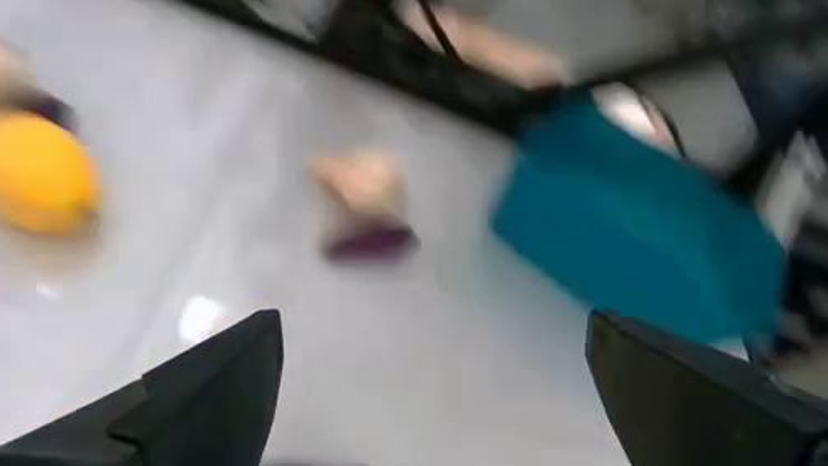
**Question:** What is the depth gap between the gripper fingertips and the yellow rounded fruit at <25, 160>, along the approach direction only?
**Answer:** 15.4 cm

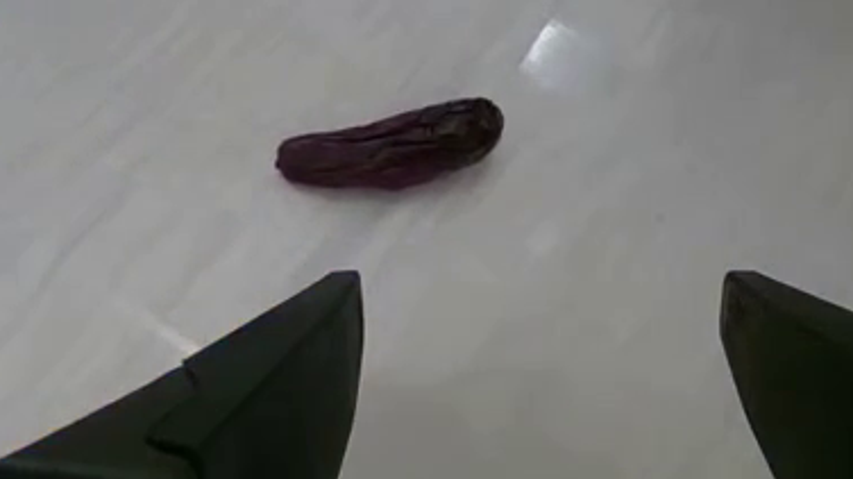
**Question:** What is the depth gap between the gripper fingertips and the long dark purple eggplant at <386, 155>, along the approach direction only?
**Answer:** 8.2 cm

